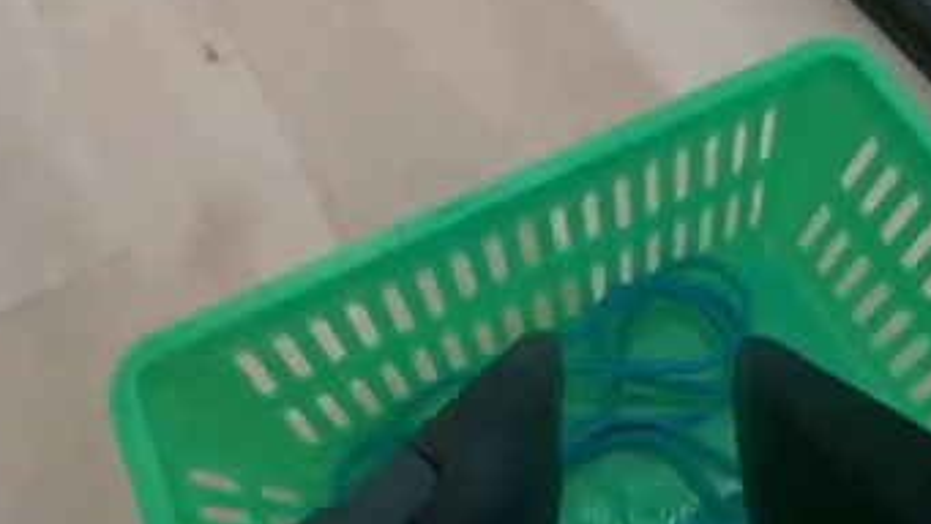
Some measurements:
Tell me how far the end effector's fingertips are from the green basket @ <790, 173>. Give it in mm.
100
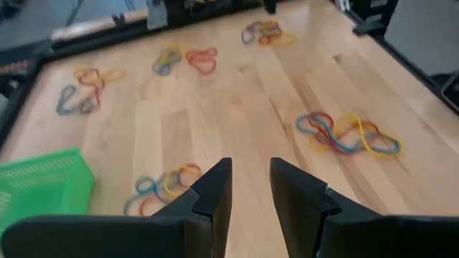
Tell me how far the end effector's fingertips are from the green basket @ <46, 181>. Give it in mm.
378
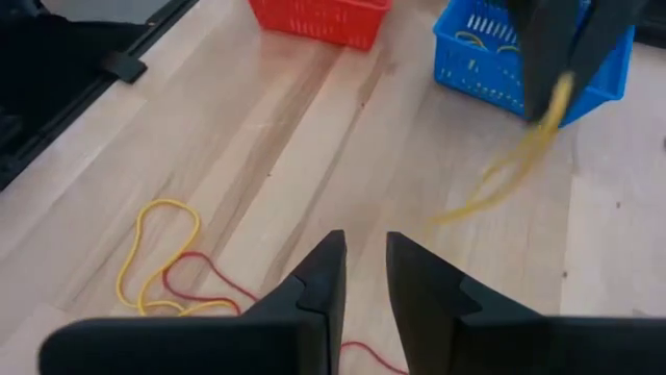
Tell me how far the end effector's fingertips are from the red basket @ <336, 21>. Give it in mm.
280
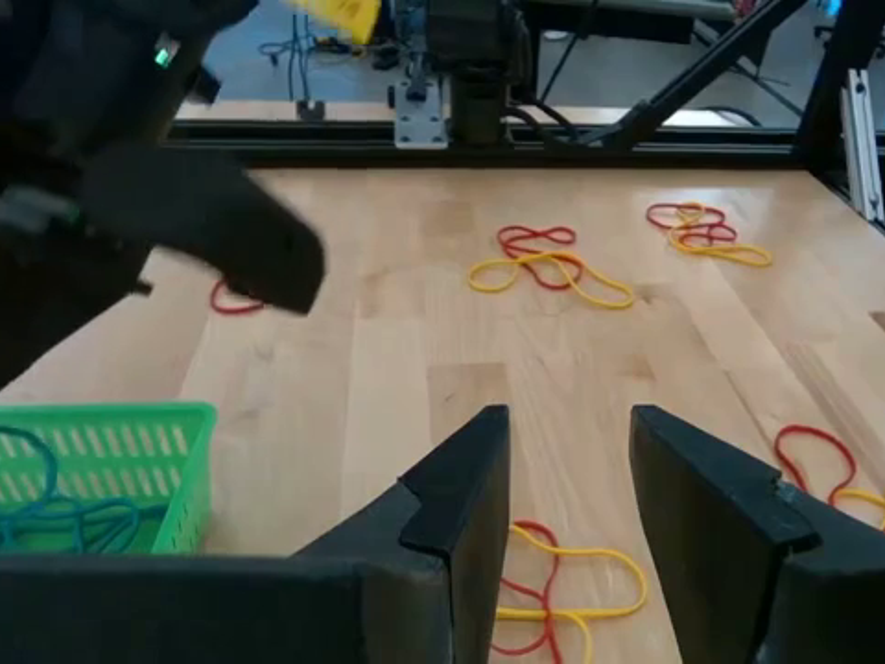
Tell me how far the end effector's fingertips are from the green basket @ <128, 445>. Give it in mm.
238
